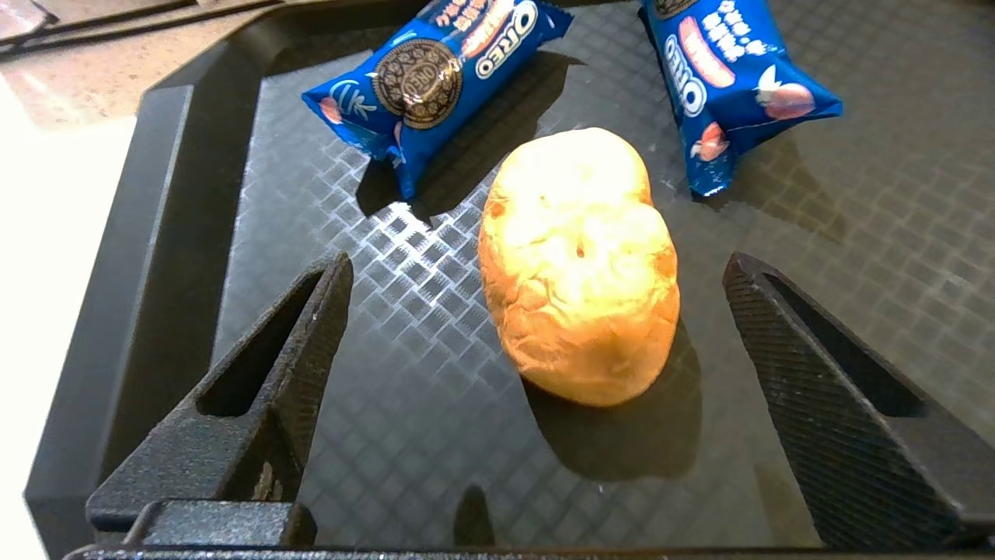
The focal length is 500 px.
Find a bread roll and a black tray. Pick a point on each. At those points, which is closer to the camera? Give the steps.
Bread roll: at (580, 264), depth ≈ 14.0 cm
Black tray: at (132, 232), depth ≈ 19.4 cm
Compare the depths: 14.0 < 19.4
Answer: bread roll
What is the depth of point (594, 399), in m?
0.152
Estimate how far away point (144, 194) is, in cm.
20.1
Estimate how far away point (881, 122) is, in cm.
21.4
